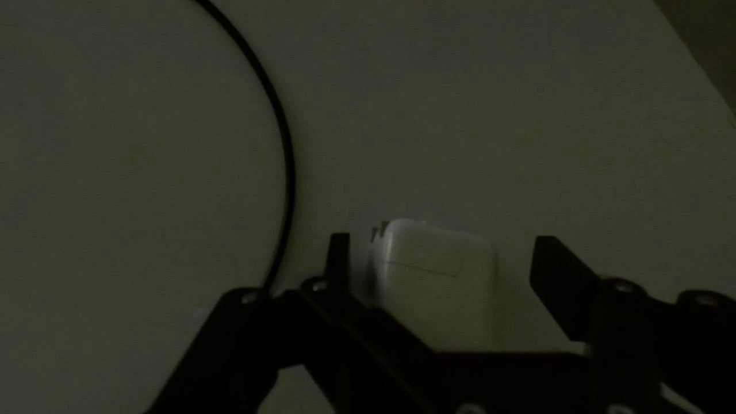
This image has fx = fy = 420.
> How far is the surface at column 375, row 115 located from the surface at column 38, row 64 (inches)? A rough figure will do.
Approx. 5 inches.
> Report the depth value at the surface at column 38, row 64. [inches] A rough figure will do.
Approx. 6 inches.
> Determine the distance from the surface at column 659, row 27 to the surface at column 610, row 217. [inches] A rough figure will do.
Approx. 5 inches.
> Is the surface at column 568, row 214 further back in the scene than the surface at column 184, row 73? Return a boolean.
True
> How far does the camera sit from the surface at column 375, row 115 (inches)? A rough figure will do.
Approx. 7 inches.
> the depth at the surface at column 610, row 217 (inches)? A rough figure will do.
Approx. 8 inches.
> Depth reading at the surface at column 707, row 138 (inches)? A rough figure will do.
Approx. 9 inches.
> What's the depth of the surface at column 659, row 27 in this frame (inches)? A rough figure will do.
Approx. 10 inches.
